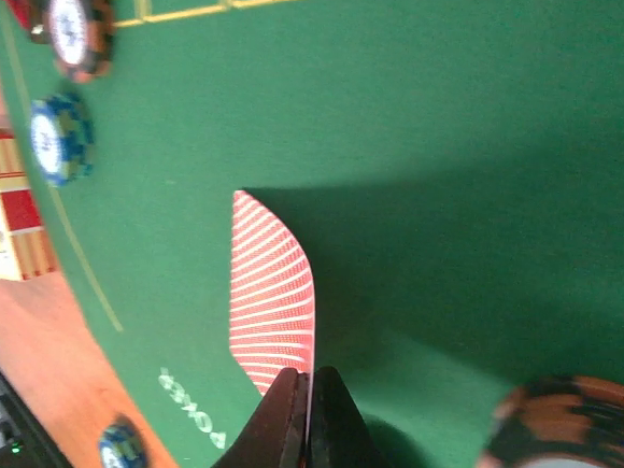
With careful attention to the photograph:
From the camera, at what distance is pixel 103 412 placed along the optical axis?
27.1cm

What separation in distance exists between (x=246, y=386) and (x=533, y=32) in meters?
0.137

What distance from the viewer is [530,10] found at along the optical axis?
73 millimetres

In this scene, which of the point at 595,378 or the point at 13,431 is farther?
the point at 13,431

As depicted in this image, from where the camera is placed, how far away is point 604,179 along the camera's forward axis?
71mm

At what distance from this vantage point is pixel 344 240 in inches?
4.31

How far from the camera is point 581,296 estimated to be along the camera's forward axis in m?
0.077

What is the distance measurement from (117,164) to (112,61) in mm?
41

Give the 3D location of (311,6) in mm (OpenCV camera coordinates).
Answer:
(0, -54, 101)

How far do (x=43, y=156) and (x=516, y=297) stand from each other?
0.208 metres

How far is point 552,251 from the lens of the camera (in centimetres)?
7.9

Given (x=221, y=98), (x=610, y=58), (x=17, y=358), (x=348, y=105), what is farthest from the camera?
(x=17, y=358)

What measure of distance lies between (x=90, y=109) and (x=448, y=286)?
0.171 meters

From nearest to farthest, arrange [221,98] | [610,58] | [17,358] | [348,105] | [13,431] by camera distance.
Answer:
[610,58], [348,105], [221,98], [17,358], [13,431]

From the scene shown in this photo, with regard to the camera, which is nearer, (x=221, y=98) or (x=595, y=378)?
(x=595, y=378)

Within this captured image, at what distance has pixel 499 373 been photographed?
0.090m

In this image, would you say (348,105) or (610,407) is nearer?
(610,407)

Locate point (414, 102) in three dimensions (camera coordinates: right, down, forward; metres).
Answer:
(0.022, -0.028, 0.089)

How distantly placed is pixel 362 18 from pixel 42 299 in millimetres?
313

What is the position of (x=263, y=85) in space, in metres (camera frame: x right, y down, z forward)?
(-0.013, -0.041, 0.116)

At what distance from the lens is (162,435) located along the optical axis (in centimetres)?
21.4

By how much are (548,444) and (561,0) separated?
0.076m

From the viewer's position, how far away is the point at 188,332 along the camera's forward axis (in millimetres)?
173
